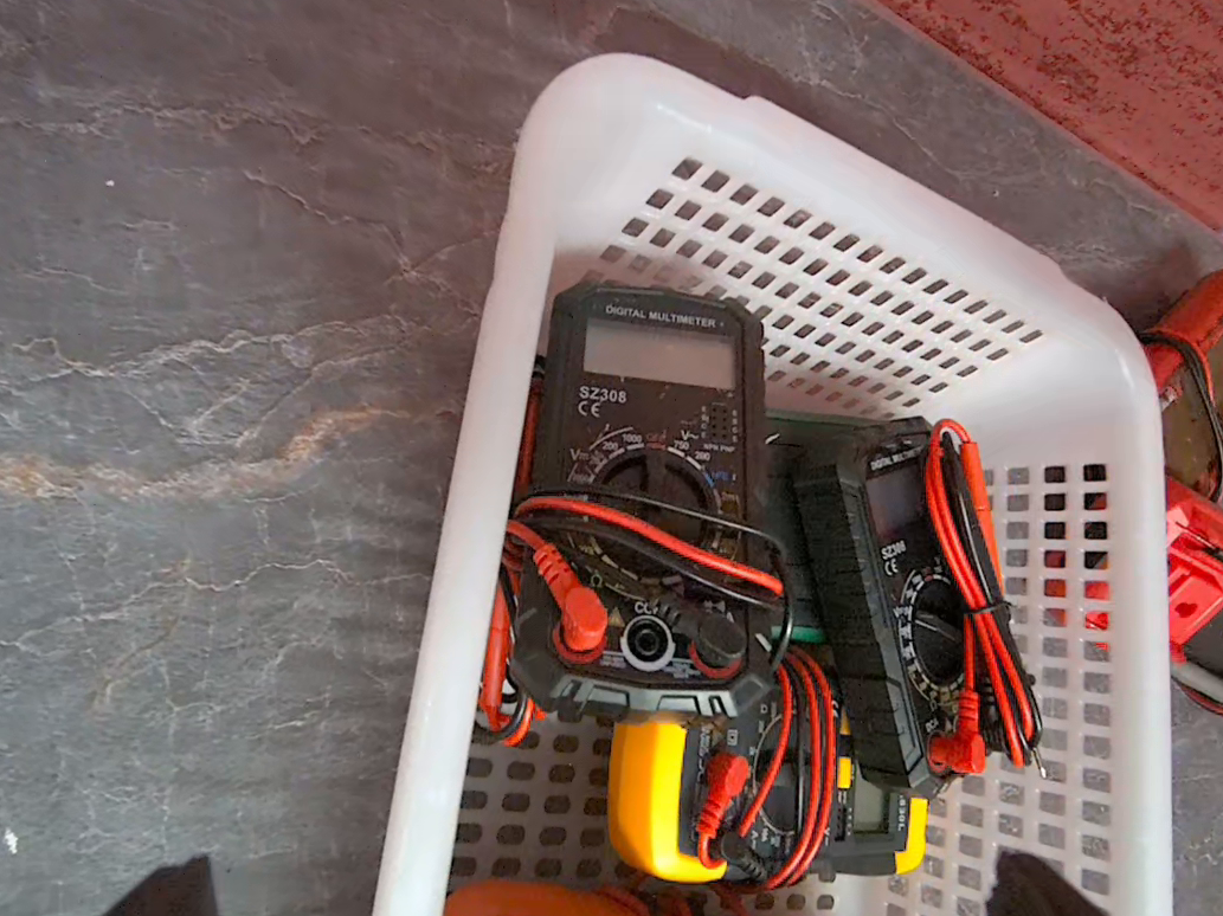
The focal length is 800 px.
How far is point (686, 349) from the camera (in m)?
0.233
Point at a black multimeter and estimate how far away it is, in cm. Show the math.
Pixel: (892, 608)
Edge pixels: (824, 624), (960, 599)
Apparent size = sqrt((960 - 824)**2 + (624 - 599)**2) = 138 px
Actual size ~ 5.0 cm
Distance = focal length * actual size / apparent size = 800 * 5.0 / 138 = 29.0 cm
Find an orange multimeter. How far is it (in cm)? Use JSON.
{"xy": [1215, 372], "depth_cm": 45.0}
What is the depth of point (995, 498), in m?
0.315
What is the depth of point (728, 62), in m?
0.362
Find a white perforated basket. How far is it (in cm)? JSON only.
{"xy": [678, 184], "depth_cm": 23.1}
